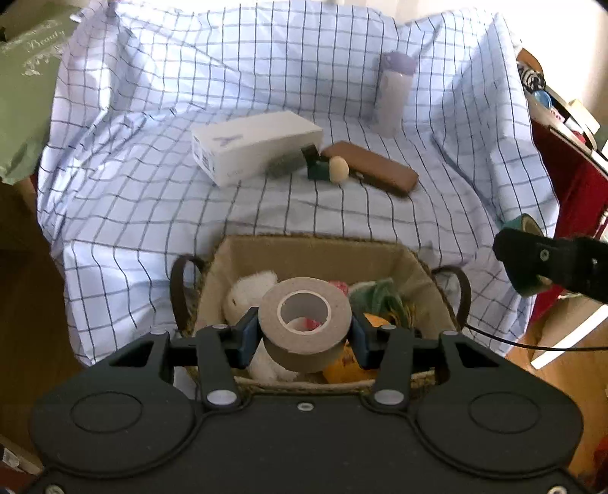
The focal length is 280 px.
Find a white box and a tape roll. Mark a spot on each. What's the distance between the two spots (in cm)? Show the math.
White box: pixel (235, 149), depth ~ 33.3 cm
Tape roll: pixel (294, 299), depth ~ 13.6 cm
Gap in the image plane ~ 17.0 cm
Depth gap = 33.3 - 13.6 = 19.7 cm
Total distance = sqrt(gap in the image plane**2 + depth gap**2) = sqrt(17.0**2 + 19.7**2) = 26.0 cm
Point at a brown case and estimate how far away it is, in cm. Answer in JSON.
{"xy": [372, 168], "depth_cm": 40.3}
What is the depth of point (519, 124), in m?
0.34
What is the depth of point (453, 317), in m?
0.24
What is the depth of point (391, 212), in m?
0.36
